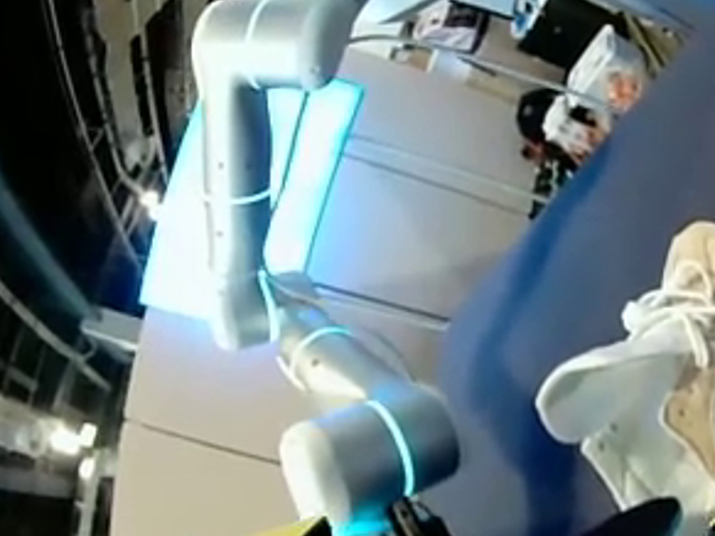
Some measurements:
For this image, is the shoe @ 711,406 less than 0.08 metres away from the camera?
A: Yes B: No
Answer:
B
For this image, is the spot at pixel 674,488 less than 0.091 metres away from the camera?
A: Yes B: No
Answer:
B
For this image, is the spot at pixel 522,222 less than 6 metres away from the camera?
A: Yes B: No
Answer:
A
